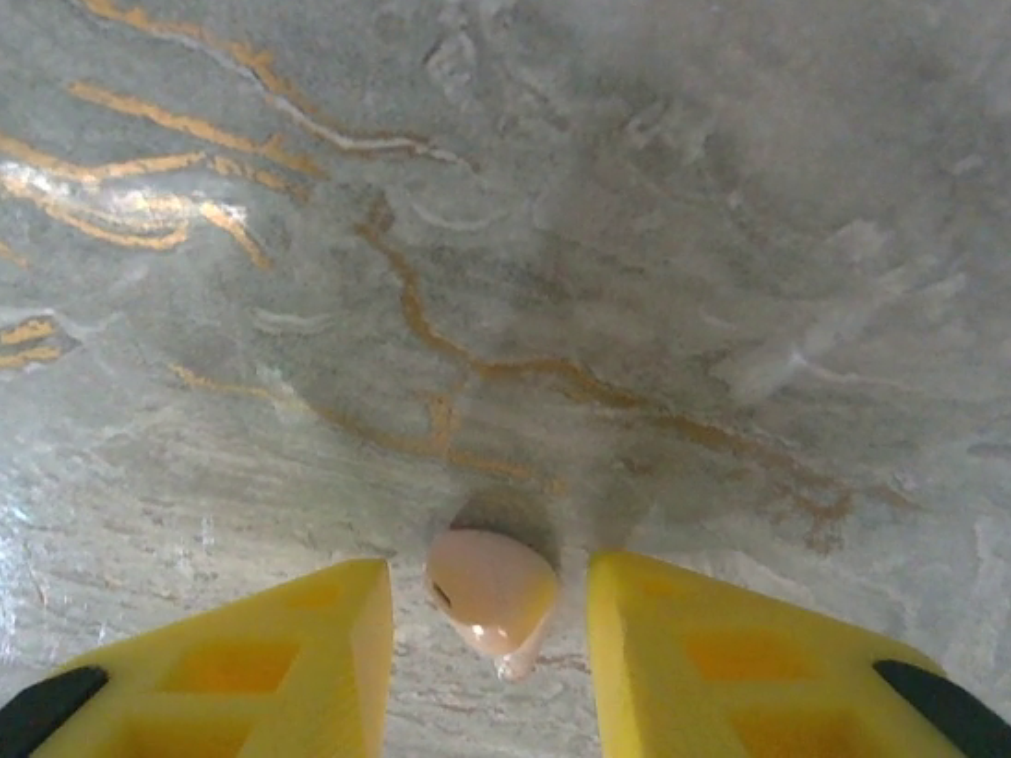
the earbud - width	14mm.
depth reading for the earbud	92mm.
